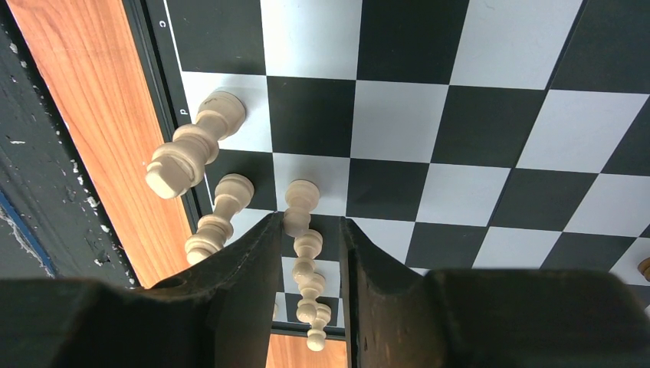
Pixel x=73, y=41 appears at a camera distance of 5.9 inches.
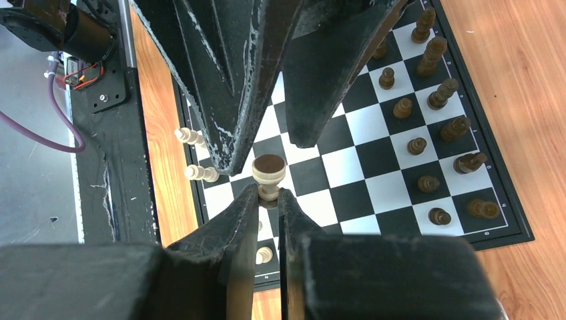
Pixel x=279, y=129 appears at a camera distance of 12.6 inches.
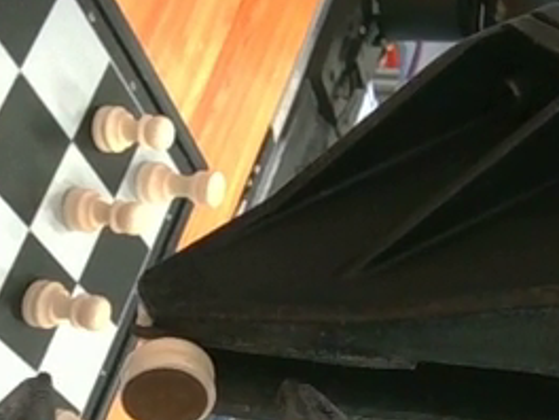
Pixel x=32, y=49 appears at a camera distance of 11.2 inches.
